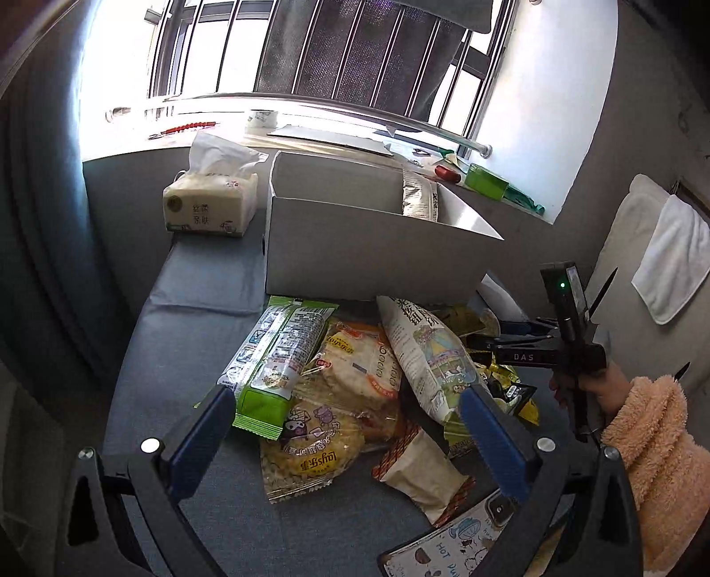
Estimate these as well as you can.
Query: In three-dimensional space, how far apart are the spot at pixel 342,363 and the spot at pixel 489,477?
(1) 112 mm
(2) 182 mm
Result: 2
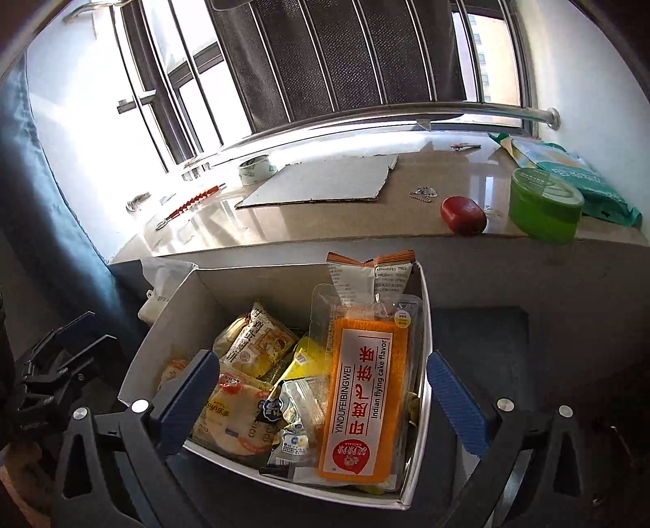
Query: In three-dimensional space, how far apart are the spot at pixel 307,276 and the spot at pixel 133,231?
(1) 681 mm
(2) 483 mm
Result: 1
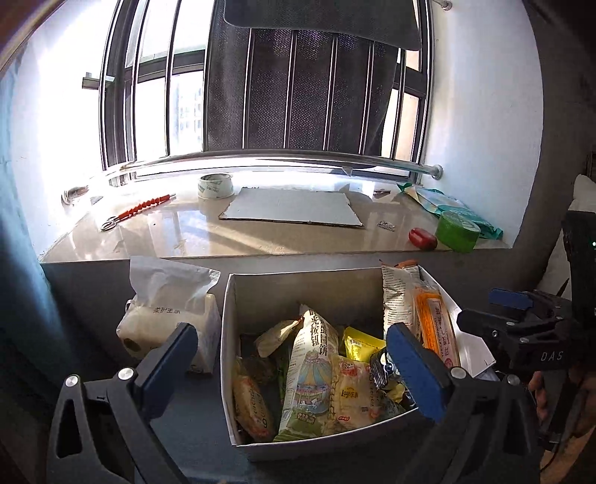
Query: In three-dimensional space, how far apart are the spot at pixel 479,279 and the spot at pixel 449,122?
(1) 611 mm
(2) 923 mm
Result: 1
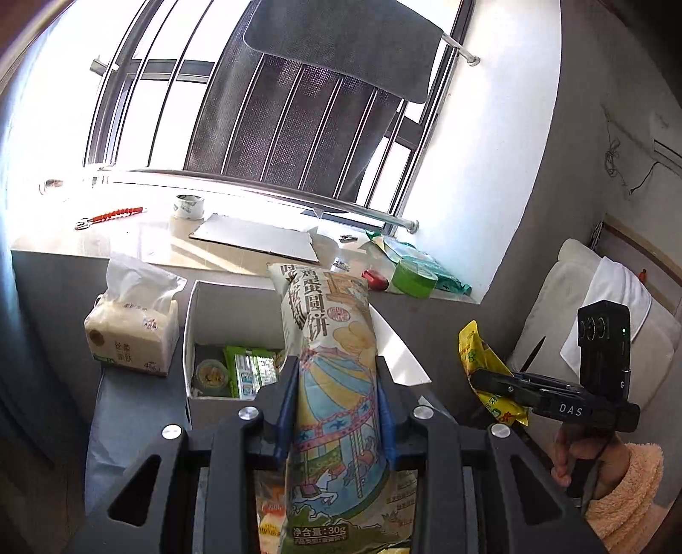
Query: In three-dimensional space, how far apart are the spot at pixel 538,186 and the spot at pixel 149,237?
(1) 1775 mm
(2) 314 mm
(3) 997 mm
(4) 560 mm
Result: 3
